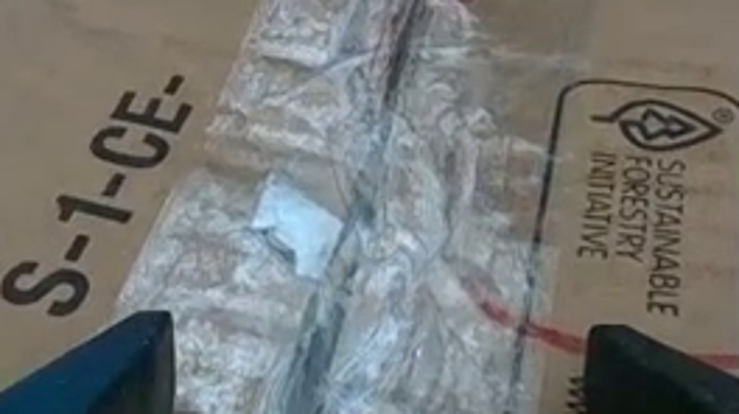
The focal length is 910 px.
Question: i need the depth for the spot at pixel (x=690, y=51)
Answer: 6.1 inches.

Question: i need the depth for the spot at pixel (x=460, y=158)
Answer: 5.4 inches.

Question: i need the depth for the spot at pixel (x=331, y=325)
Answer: 4.6 inches.

